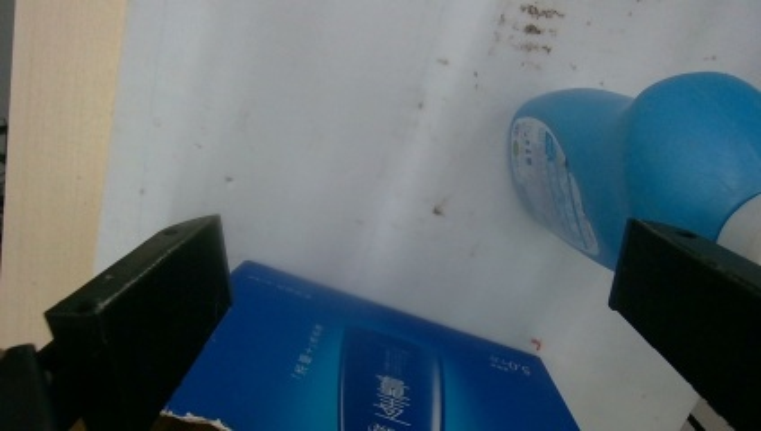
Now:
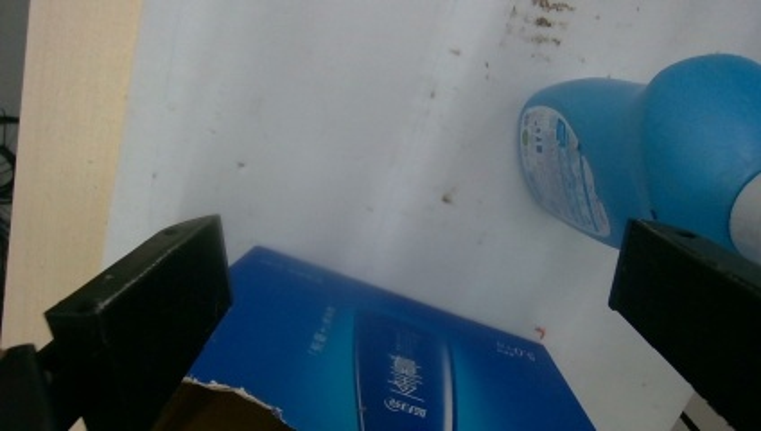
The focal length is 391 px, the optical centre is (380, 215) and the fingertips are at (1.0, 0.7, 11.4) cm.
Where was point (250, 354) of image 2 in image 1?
[231, 381]
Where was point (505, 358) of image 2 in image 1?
[498, 373]
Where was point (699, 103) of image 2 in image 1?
[684, 125]
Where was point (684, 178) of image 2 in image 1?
[669, 204]
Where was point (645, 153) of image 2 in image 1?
[630, 174]
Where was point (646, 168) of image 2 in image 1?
[632, 189]
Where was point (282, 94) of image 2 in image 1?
[270, 107]
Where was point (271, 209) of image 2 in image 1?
[260, 223]
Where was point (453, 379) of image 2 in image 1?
[442, 399]
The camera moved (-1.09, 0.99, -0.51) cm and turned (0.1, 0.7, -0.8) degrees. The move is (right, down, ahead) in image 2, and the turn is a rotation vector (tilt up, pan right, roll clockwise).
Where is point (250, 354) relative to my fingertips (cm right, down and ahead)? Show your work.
Match in image 1: (231, 381)
Lens distortion: small
Without the rotation = (231, 381) rotated by (-0.1, -0.7, 0.8) degrees = (223, 380)
Disparity in x = 223 - 250 = -27 px
Pixels from centre = 223 - 380 = -157 px
Depth = (focal length · move right - pixels from centre · move ahead) / disparity = (391 · (-1.09) - (-157) · (-0.51)) / (-27) = (-426.19 - 80.07) / (-27) = -506.26 / (-27) = 18.8 cm
Right of the camera = (x - centre x) · depth / focal length = (250 - 380) · 18.8 / 391 = -6.3 cm
Down from the camera = (y - centre y) · depth / focal length = (354 - 215) · 18.8 / 391 = 6.7 cm
Offset = (right, down, depth) - fingertips = (-6.3, 6.7, 18.8) - (1.0, 0.7, 11.4) = (-7.3, 6.0, 7.4) cm
Is that point where the fingertips would close? no
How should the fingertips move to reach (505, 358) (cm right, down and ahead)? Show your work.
Match in image 1: (498, 373)
Lens distortion: small
Without the rotation = (498, 373) rotated by (-0.1, -0.7, 0.8) degrees = (491, 375)
Disparity in y = 375 - 358 = 17 px
Pixels from centre = 375 - 215 = 160 px
Depth = (focal length · move down - pixels from centre · move ahead) / disparity = (391 · 0.99 - 160 · (-0.51)) / 17 = (387.09 - (-81.6)) / 17 = 468.69 / 17 = 27.6 cm
Right of the camera = (x - centre x) · depth / focal length = (505 - 380) · 27.6 / 391 = 8.8 cm
Down from the camera = (y - centre y) · depth / focal length = (358 - 215) · 27.6 / 391 = 10.1 cm
Offset = (right, down, depth) - fingertips = (8.8, 10.1, 27.6) - (1.0, 0.7, 11.4) = (7.8, 9.4, 16.2) cm
Is that point where the fingertips would close? no
